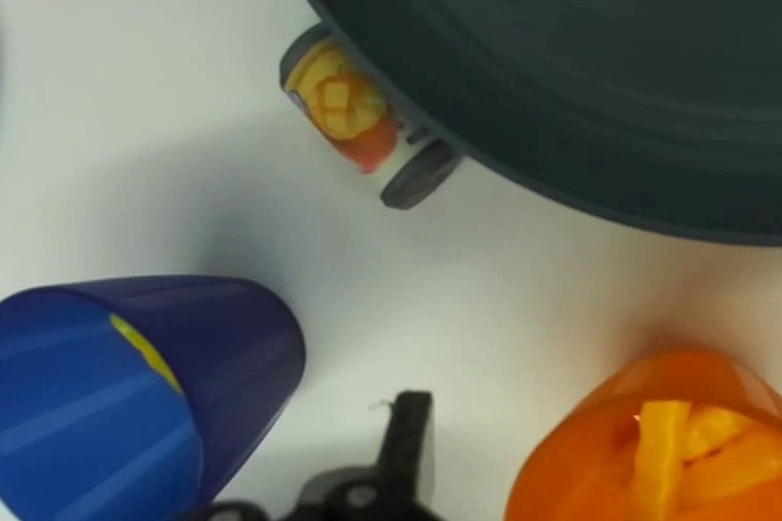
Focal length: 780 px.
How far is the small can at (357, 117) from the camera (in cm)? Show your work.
True size ≈ 5.7 cm
Opposite edges: (287, 51), (434, 190)
Size in the image = sqrt((434 - 287)^2 + (190 - 51)^2) = 202 px
Distance = focal length * true size / size in the image = 780 * 5.7 / 202 = 22.0 cm
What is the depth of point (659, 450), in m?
0.208
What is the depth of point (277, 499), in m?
0.294
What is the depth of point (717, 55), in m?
0.191
